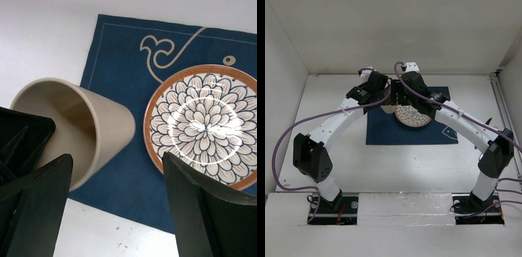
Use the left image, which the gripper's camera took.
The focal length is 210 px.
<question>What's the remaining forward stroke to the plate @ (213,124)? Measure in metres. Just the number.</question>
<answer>0.152</answer>
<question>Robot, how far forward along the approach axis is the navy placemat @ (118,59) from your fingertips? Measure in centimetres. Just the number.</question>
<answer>28.8</answer>
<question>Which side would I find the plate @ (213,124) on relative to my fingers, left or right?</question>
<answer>right</answer>
